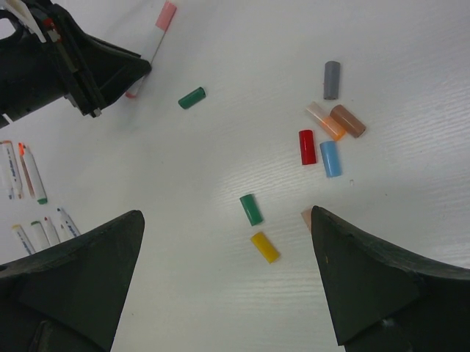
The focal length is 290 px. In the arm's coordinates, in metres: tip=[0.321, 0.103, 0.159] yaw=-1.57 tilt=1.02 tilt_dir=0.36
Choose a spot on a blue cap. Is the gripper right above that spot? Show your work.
Blue cap: pixel (328, 148)
Going straight down, the gripper lands at: (304, 204)
Error right in the picture ≈ 0.025 m
Error up in the picture ≈ 0.048 m
Picture right, in the arm's axes = (cos(yaw), sin(yaw)) = (cos(-1.57), sin(-1.57)) = (0.001, -1.000)
Picture up, in the arm's axes = (-sin(yaw), cos(yaw)) = (1.000, 0.001)
Move = error right * picture right + error up * picture up = 0.025 * (0.001, -1.000) + 0.048 * (1.000, 0.001) = (0.048, -0.025) m
New position = tip + move = (0.321, 0.103) + (0.048, -0.025) = (0.369, 0.078) m
Distance to move = sqrt(0.048^2 + (-0.025)^2) = 0.054 m
Lined up (within 0.02 m)? 0.054 >= 0.02, so no
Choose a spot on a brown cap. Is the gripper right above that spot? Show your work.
Brown cap: pixel (346, 120)
Going straight down, the gripper lands at: (304, 204)
Error right in the picture ≈ 0.041 m
Error up in the picture ≈ 0.069 m
Picture right, in the arm's axes = (cos(yaw), sin(yaw)) = (cos(-1.57), sin(-1.57)) = (0.001, -1.000)
Picture up, in the arm's axes = (-sin(yaw), cos(yaw)) = (1.000, 0.001)
Move = error right * picture right + error up * picture up = 0.041 * (0.001, -1.000) + 0.069 * (1.000, 0.001) = (0.069, -0.041) m
New position = tip + move = (0.321, 0.103) + (0.069, -0.041) = (0.390, 0.062) m
Distance to move = sqrt(0.069^2 + (-0.041)^2) = 0.080 m
Lined up (within 0.02 m)? 0.080 >= 0.02, so no
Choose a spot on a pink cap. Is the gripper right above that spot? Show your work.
Pink cap: pixel (169, 10)
Going straight down, the gripper lands at: (304, 204)
Error right in the picture ≈ -0.146 m
Error up in the picture ≈ 0.222 m
Picture right, in the arm's axes = (cos(yaw), sin(yaw)) = (cos(-1.57), sin(-1.57)) = (0.001, -1.000)
Picture up, in the arm's axes = (-sin(yaw), cos(yaw)) = (1.000, 0.001)
Move = error right * picture right + error up * picture up = -0.146 * (0.001, -1.000) + 0.222 * (1.000, 0.001) = (0.222, 0.146) m
New position = tip + move = (0.321, 0.103) + (0.222, 0.146) = (0.543, 0.249) m
Distance to move = sqrt(0.222^2 + 0.146^2) = 0.266 m
Lined up (within 0.02 m)? 0.266 >= 0.02, so no
